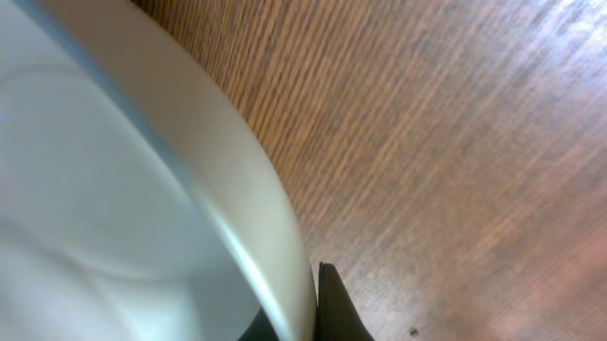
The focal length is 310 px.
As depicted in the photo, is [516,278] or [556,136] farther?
[516,278]

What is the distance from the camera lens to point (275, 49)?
0.099 metres

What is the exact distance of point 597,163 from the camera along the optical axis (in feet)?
0.349

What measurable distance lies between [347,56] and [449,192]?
0.214 ft

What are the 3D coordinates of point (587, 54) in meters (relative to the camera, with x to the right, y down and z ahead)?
(0.085, -0.034, 0.091)

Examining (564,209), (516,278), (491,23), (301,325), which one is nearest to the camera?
(301,325)

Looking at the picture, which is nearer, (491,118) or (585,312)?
(491,118)

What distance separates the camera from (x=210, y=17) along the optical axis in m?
0.096

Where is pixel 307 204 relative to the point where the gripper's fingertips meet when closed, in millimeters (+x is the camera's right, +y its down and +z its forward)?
(3, -20, 33)

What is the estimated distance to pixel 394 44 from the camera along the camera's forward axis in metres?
0.095

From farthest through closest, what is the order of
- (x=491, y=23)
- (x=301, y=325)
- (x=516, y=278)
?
1. (x=516, y=278)
2. (x=491, y=23)
3. (x=301, y=325)

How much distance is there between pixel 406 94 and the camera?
10.2 cm

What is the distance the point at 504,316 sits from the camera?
0.150 metres

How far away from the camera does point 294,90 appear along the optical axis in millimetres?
105

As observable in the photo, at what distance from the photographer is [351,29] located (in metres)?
0.094

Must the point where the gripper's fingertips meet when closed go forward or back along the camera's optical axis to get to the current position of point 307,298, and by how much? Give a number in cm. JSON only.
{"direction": "back", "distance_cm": 2.4}

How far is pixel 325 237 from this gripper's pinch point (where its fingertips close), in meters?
0.043

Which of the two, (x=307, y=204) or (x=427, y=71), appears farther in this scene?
(x=307, y=204)

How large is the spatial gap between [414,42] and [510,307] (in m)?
0.135

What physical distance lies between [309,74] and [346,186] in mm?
46

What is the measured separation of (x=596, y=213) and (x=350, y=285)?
0.336 ft

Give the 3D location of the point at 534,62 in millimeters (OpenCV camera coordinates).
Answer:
(71, -33, 93)

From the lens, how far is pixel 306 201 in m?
0.127

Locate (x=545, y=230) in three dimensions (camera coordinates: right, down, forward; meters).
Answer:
(0.099, 0.025, 0.122)

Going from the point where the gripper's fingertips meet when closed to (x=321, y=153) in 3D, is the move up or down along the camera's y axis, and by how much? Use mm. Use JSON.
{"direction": "up", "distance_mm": 41}

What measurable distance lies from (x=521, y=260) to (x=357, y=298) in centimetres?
7.5
